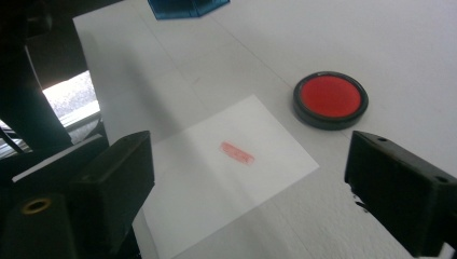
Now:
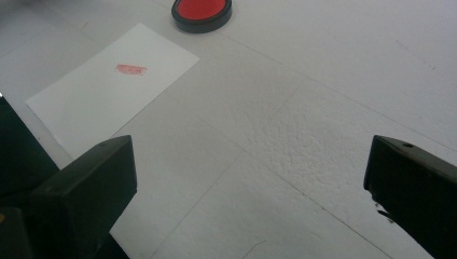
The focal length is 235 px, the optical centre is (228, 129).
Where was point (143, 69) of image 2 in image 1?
[251, 158]
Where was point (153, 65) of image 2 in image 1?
[262, 156]
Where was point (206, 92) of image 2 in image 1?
[323, 219]
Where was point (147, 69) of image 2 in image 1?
[254, 159]
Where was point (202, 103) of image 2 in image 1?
[316, 233]
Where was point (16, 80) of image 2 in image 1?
[123, 127]
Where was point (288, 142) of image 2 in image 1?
out of view
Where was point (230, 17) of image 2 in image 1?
[361, 118]
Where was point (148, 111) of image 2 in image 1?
[249, 220]
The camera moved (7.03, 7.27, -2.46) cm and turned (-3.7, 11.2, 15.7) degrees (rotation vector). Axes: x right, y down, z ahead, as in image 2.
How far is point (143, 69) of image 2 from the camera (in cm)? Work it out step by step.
Match in image 1: (251, 158)
Lens distortion: small
With the camera's turn undone = (251, 158) rotated by (3.7, -11.2, -15.7) degrees = (210, 142)
Parallax in y = 142 - 69 = 73 px
Pixels from centre = 142 - 129 = 13 px
Depth = (focal length * move down - pixels from centre * move ahead) / parallax = (235 * 7.27 - 13 * (-2.46)) / 73 = (1708.45 - (-31.98)) / 73 = 1740.43 / 73 = 23.8 cm
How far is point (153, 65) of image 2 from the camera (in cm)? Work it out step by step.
Match in image 1: (262, 156)
Lens distortion: small
With the camera's turn undone = (262, 156) rotated by (3.7, -11.2, -15.7) degrees = (220, 137)
Parallax in y = 137 - 65 = 72 px
Pixels from centre = 137 - 129 = 8 px
Depth = (focal length * move down - pixels from centre * move ahead) / parallax = (235 * 7.27 - 8 * (-2.46)) / 72 = (1708.45 - (-19.68)) / 72 = 1728.13 / 72 = 24.0 cm
